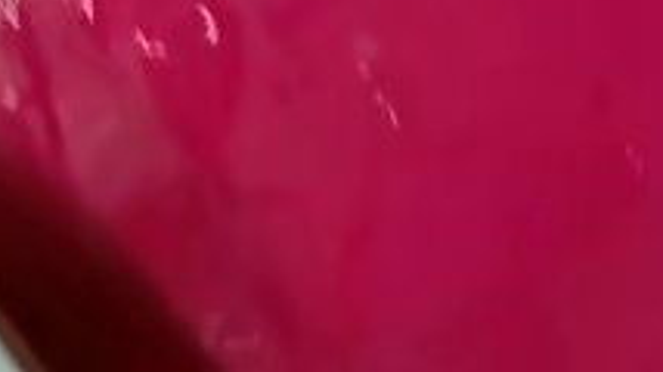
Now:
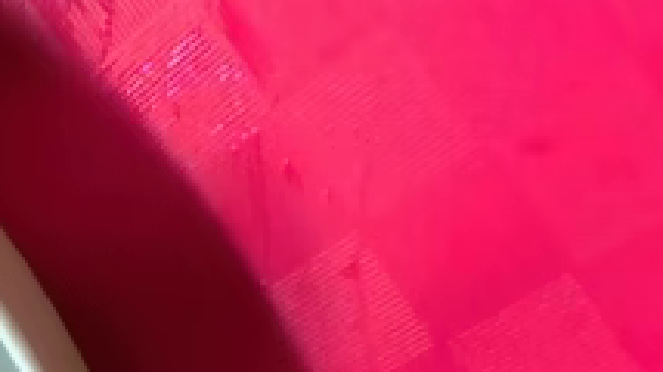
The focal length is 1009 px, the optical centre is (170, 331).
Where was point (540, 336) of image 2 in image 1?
out of view
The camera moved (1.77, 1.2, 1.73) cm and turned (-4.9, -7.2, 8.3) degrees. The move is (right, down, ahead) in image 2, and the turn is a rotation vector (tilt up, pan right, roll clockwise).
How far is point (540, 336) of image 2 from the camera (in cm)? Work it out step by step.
Match in image 1: out of view, so can't triangulate
Depth by eye ≈ 8.5 cm
